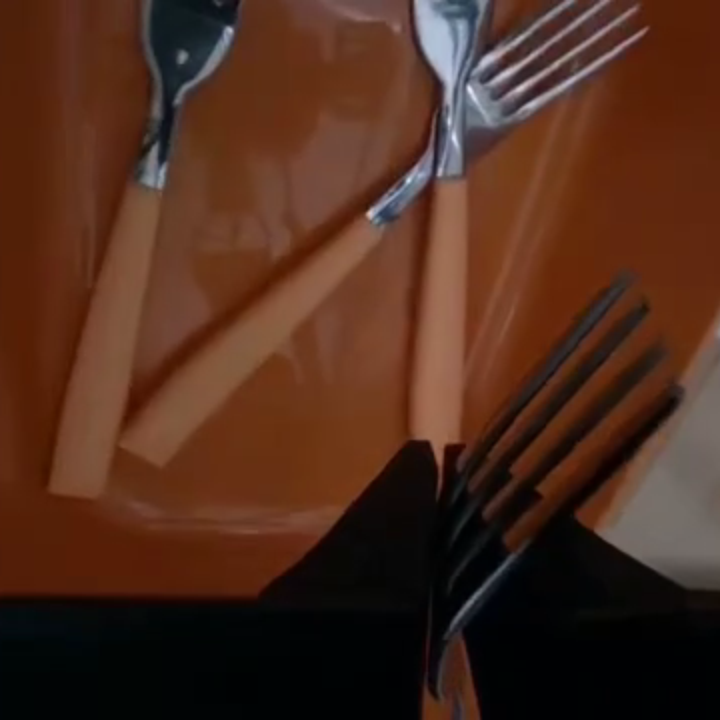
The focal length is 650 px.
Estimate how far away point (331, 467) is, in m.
0.24
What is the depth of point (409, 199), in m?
0.20
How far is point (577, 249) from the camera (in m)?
0.21
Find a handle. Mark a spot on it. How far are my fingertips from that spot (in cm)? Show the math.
Where the fingertips would meet: at (450, 480), depth ~ 11.0 cm
Handle: at (91, 421), depth ~ 20.1 cm
Ahead = object depth - fingertip depth = 20.1 - 11.0 = 9.1 cm
Right of the fingertips ~ -10.4 cm
Down from the fingertips ~ -0.2 cm
Total distance = sqrt(ahead**2 + right**2 + down**2) = sqrt(9.1**2 + (-10.4)**2 + (-0.2)**2) = 13.8 cm
